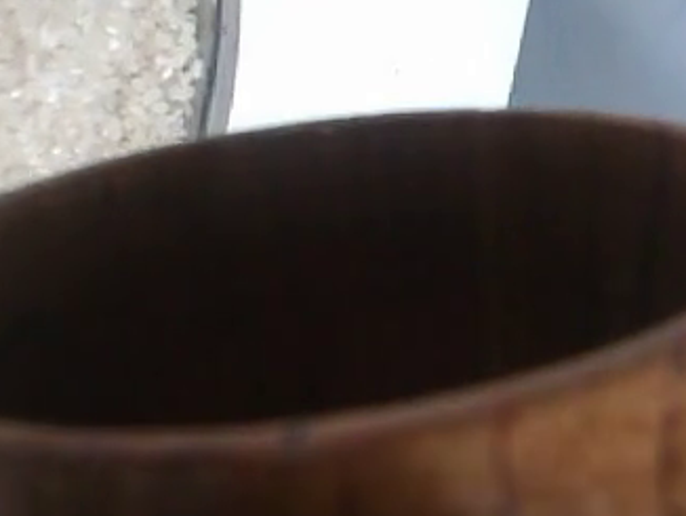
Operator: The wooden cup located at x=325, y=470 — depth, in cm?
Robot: 5.7 centimetres.
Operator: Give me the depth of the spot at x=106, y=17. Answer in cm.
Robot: 22.1 centimetres.
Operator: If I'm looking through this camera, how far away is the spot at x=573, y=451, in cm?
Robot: 6.0 centimetres.
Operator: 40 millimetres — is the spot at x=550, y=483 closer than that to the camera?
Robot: No.
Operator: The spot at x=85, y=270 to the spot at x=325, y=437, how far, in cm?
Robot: 6.1 centimetres.
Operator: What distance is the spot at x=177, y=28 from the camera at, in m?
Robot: 0.236 metres.
